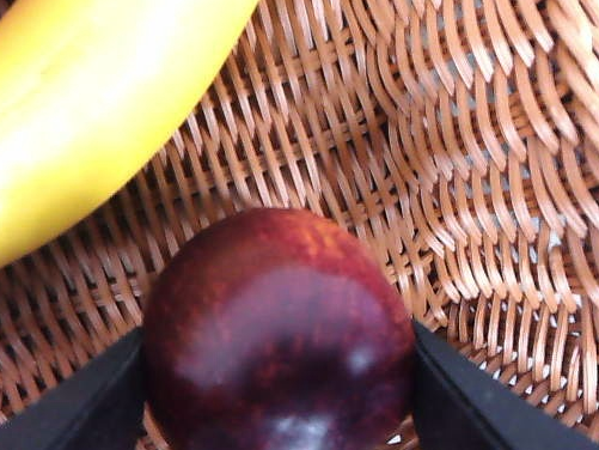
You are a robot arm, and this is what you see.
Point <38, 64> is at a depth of 10.4cm.
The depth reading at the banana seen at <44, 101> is 10.4cm.
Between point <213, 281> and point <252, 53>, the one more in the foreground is point <213, 281>.
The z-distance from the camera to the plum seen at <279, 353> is 9.3cm.
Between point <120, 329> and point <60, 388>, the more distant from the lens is point <120, 329>.
